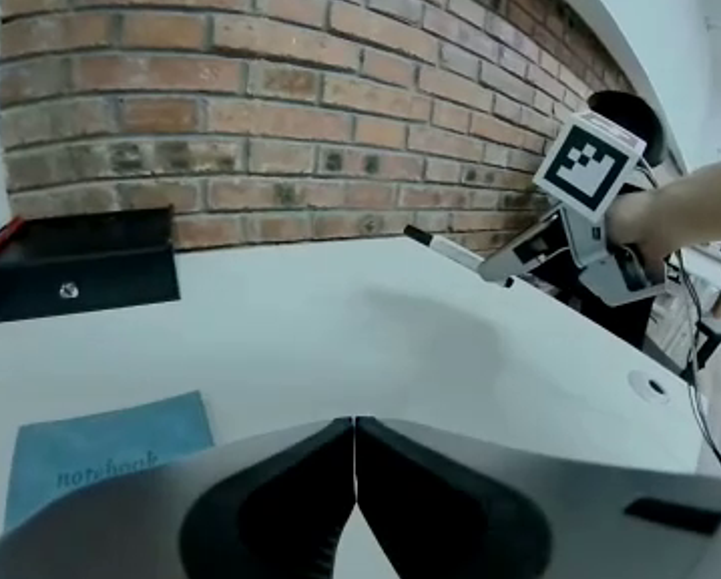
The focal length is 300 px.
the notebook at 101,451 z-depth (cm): 15.1
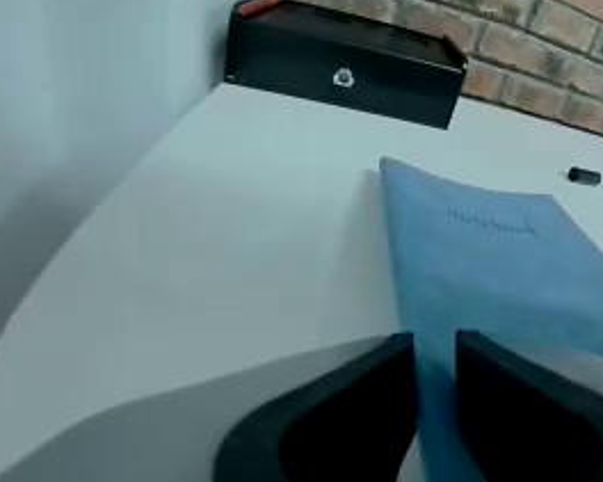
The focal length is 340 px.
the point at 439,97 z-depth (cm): 30.8
